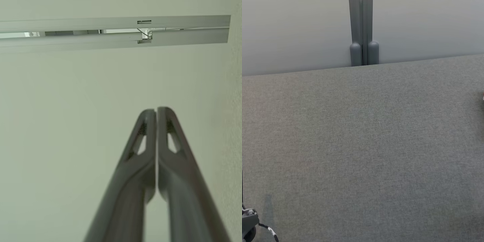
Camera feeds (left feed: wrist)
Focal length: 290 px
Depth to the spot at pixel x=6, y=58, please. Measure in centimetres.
The camera is separated from the spot at pixel x=6, y=58 by 77.1cm.

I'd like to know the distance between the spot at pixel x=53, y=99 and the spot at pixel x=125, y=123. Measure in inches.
The distance from the spot at pixel x=53, y=99 to the spot at pixel x=125, y=123 is 8.8in.

